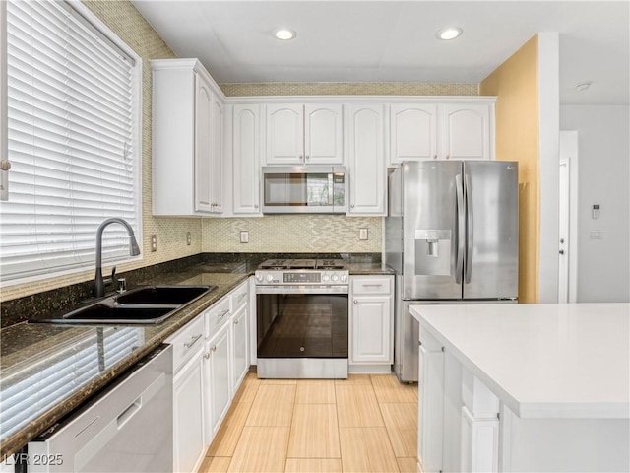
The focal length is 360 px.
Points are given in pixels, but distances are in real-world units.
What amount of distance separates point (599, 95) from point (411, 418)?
4.02 metres

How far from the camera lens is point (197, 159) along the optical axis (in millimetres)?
2555

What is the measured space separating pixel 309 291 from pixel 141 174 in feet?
4.84

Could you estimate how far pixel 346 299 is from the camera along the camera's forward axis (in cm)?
289

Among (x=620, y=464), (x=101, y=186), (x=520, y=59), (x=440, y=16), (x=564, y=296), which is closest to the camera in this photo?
(x=620, y=464)

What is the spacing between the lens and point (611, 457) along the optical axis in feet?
3.53

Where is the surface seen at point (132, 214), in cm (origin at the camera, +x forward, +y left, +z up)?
(228, 116, 14)

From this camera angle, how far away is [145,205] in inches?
95.0

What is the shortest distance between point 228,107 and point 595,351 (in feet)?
10.2

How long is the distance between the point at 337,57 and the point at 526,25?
4.50ft

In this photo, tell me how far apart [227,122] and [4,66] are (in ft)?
8.11

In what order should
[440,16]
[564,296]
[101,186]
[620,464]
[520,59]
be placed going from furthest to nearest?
[564,296]
[520,59]
[440,16]
[101,186]
[620,464]

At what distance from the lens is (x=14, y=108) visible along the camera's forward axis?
1.36m

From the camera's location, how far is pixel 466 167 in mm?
2699

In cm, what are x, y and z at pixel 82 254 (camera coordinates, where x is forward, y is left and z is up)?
(177, 114, -9)

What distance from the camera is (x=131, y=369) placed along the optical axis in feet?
3.56

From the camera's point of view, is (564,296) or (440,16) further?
(564,296)

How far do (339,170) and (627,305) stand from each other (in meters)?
2.13

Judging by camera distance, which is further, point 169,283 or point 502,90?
point 502,90

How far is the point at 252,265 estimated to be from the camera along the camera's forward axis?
11.1ft

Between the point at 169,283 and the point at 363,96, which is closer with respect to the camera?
the point at 169,283

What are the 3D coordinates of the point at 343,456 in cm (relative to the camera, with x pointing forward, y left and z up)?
(197, -15, -121)

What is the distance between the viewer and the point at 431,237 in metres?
2.72
